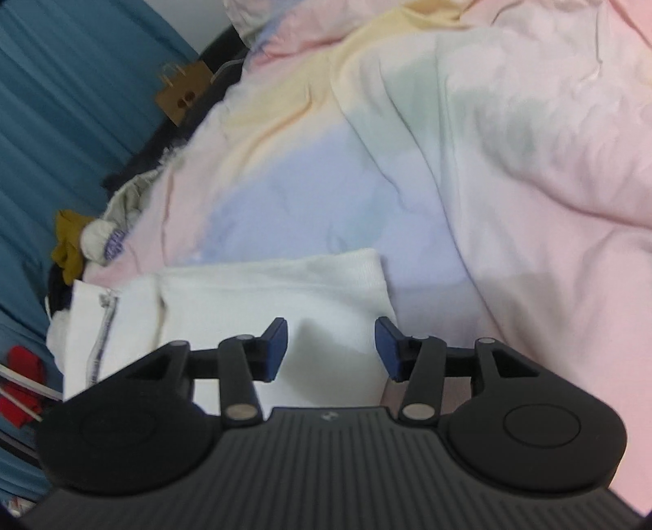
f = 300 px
Depth order question: does the point at (434, 324) come after the point at (305, 229) going away from the camera? Answer in JSON. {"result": false}
Guess how far the cover located at (509, 171) is from the lens. Answer in inches. Answer in JSON. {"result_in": 6.1}
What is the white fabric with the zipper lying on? The pastel-coloured bedding
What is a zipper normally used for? It is used to open and close fabric items such as clothes or bags.
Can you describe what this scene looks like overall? A black gripper with two open fingers is in front of a bed spread with rumpled bedding in soft pastel colours. A piece of white fabric with a zipper lies in front of the gripper. Assorted items are piled along the left side, near a hanging blue cloth.
